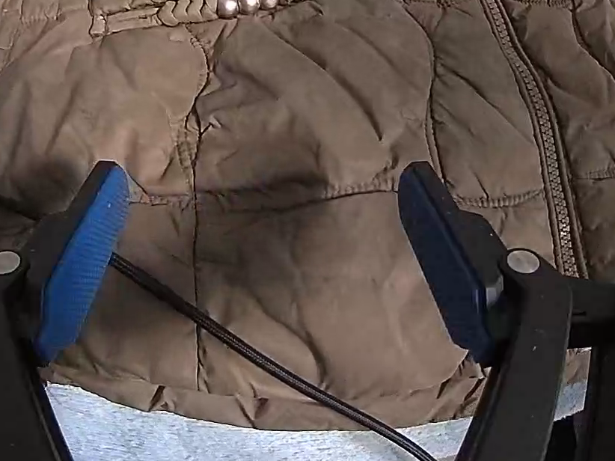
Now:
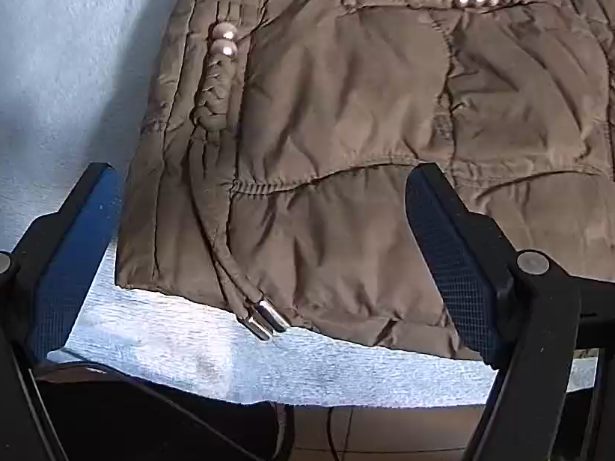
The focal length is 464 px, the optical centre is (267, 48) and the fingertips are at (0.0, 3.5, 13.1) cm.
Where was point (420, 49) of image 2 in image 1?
[157, 69]
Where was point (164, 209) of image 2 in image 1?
out of view
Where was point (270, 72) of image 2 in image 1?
out of view
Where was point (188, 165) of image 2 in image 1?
out of view
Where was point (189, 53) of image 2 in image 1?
out of view
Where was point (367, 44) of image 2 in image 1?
[95, 71]
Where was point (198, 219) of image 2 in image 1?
out of view
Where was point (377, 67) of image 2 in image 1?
[96, 94]
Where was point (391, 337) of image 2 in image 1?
[165, 403]
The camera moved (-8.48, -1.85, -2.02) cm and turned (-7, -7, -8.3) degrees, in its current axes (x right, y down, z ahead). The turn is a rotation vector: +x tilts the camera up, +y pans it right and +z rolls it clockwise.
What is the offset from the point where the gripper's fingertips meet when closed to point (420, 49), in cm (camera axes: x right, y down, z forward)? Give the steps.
In image 1: (157, 69)
Lens distortion: small
With the camera's turn undone = (157, 69) rotated by (7, 7, 8.3) degrees = (217, 1)
Shift in x = 217 - 420 = -203 px
Pixels from centre = 217 - 267 = -50 px
Depth = (focal length * move right - pixels from centre * move ahead) / shift = (464 * (-8.48) - (-50) * (-2.02)) / (-203) = (-3934.72 - 101) / (-203) = -4035.72 / (-203) = 19.9 cm
Right of the camera ≈ 6.8 cm
Down from the camera ≈ 0.0 cm
Offset = (right, down, depth) - fingertips = (6.8, 0.0, 19.9) - (0.0, 3.5, 13.1) = (6.8, -3.5, 6.8) cm
Between the fingers? no
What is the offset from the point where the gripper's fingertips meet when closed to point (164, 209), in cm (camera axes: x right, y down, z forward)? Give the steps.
In image 1: out of view, so can't triangulate
Estimated depth ≈ 15.3 cm
Right of the camera ≈ -3.6 cm
Down from the camera ≈ 5.6 cm
Offset = (right, down, depth) - fingertips = (-3.6, 5.6, 15.3) - (0.0, 3.5, 13.1) = (-3.6, 2.1, 2.2) cm
Between the fingers? no
